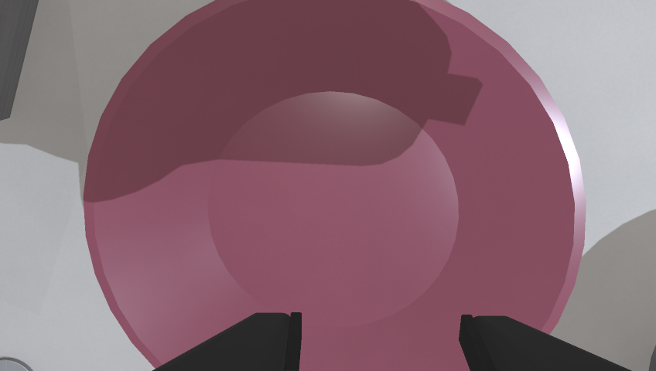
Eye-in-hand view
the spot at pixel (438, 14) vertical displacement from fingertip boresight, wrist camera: Up by 2.0 inches.
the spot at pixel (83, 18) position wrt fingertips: Left by 3.3 inches / up by 1.9 inches / forward by 3.6 inches.
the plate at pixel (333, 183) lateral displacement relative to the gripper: Left by 0.3 inches.
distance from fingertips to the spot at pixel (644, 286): 5.0 inches.
